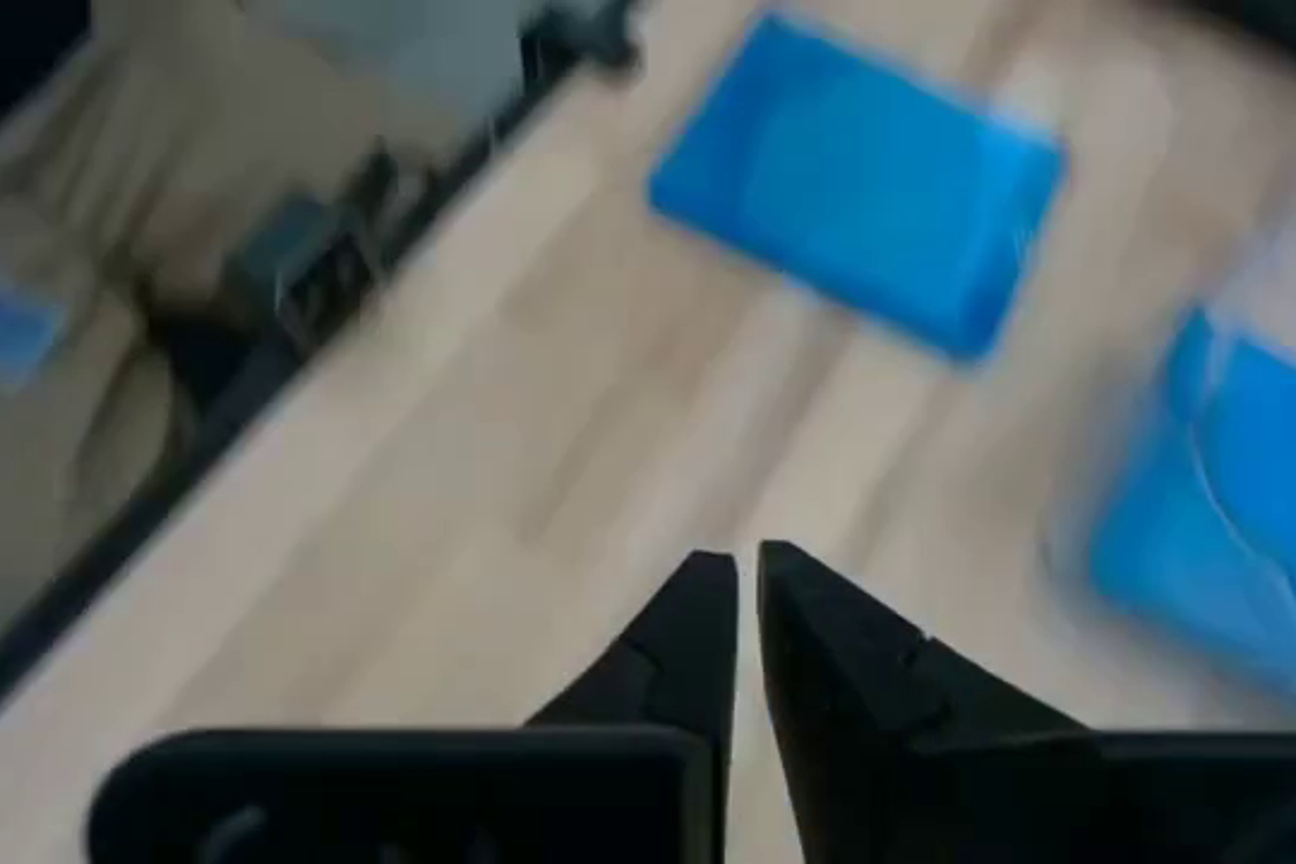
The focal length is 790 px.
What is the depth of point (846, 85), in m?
0.39
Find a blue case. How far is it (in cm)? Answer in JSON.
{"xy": [841, 169], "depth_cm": 37.0}
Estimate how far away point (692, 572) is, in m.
0.10
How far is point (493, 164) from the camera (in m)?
0.36
